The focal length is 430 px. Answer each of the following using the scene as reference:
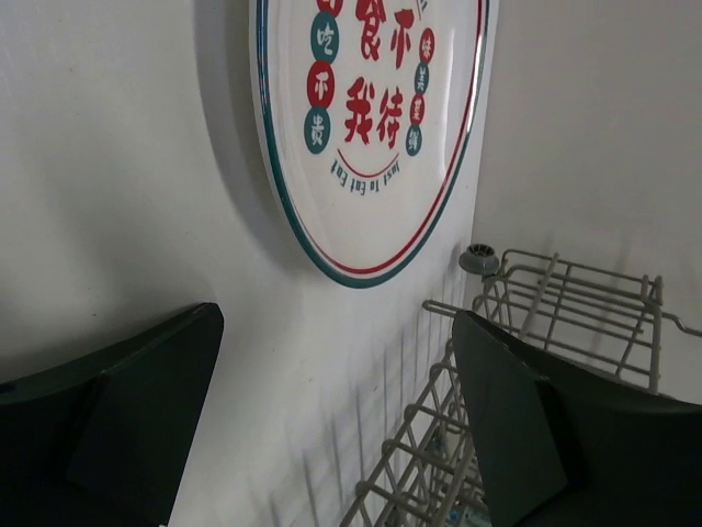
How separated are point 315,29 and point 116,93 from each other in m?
0.08

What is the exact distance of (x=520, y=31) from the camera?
33.7 centimetres

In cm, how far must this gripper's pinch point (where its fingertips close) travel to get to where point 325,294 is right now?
6.8

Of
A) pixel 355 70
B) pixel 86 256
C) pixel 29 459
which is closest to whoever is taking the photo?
pixel 29 459

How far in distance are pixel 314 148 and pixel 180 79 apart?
0.212 ft

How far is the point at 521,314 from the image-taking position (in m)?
0.45

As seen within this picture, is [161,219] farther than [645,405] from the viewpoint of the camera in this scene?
Yes

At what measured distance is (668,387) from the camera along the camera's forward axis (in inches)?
16.04

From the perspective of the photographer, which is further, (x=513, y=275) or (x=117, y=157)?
(x=513, y=275)

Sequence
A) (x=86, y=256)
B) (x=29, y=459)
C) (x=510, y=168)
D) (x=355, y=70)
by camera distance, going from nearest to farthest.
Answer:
(x=29, y=459)
(x=86, y=256)
(x=355, y=70)
(x=510, y=168)

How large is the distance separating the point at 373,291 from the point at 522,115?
0.717 ft

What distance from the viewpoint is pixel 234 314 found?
162mm

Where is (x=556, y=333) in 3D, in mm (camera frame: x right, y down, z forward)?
(211, 67, 440)

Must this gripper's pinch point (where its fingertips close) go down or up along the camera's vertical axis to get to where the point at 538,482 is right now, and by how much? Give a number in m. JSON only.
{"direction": "down", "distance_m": 0.024}

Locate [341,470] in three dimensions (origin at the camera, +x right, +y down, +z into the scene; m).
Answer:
(-0.006, 0.138, 0.292)

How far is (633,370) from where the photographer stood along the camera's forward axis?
0.41 meters

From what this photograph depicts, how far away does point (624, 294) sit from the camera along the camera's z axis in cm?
34.9

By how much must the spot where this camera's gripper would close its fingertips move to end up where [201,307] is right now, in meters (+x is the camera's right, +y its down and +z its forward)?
(-0.042, -0.004, -0.010)

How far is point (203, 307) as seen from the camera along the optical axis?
5.50 inches

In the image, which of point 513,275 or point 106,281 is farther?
point 513,275

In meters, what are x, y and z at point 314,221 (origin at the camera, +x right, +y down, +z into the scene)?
(-0.015, -0.019, 0.174)

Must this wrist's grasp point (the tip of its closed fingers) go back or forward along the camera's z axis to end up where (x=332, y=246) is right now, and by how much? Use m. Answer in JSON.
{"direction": "forward", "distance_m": 0.037}

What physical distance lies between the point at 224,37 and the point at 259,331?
0.11m

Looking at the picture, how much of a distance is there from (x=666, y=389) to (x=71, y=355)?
48.9cm

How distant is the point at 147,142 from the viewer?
11.5 cm

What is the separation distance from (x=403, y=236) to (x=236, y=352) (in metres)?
0.12

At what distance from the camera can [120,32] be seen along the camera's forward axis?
0.335 feet
